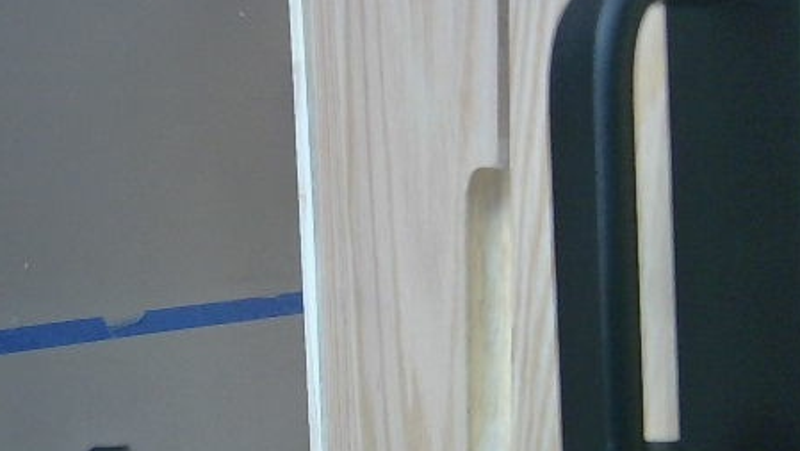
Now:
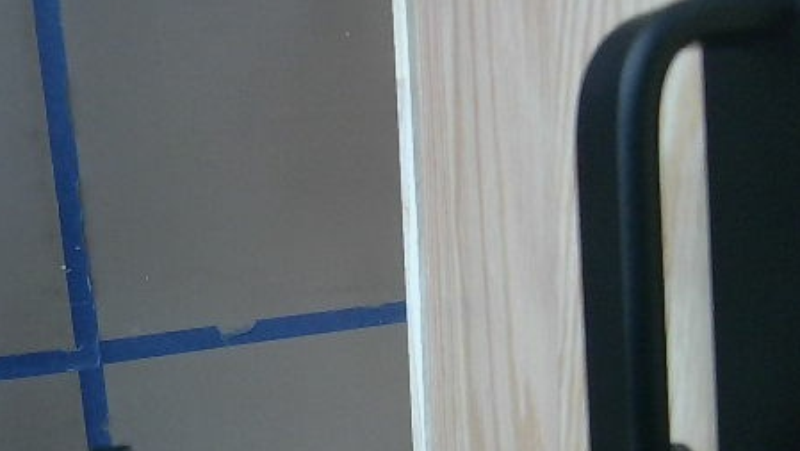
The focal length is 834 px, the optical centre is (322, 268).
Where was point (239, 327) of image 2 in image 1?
[127, 318]
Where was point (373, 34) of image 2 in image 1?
[268, 15]
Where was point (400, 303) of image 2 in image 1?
[295, 293]
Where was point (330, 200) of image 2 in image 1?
[223, 186]
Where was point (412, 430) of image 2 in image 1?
[309, 424]
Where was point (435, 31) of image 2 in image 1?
[328, 11]
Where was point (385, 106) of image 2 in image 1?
[281, 90]
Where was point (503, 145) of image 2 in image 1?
[391, 128]
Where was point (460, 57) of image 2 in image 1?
[351, 38]
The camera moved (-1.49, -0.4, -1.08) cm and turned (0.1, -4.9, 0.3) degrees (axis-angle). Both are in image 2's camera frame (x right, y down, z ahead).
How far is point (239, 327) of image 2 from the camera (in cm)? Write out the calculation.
Same point in image 1: (127, 318)
Lens distortion: small
Without the rotation = (127, 318) rotated by (-0.1, 4.9, -0.3) degrees = (201, 319)
Parallax in x = 201 - 239 = -38 px
Pixels from centre = 201 - 322 = -121 px
Depth = (focal length · move right - pixels from centre · move ahead) / parallax = (834 · (-1.49) - (-121) · (-1.08)) / (-38) = (-1242.66 - 130.68) / (-38) = -1373.34 / (-38) = 36.1 cm
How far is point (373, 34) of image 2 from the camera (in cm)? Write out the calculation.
Same point in image 1: (268, 15)
Lens distortion: small
Without the rotation = (268, 15) rotated by (-0.1, 4.9, -0.3) degrees = (338, 17)
Parallax in x = 338 - 373 = -35 px
Pixels from centre = 338 - 322 = 16 px
Depth = (focal length · move right - pixels from centre · move ahead) / parallax = (834 · (-1.49) - 16 · (-1.08)) / (-35) = (-1242.66 - (-17.28)) / (-35) = -1225.38 / (-35) = 35.0 cm
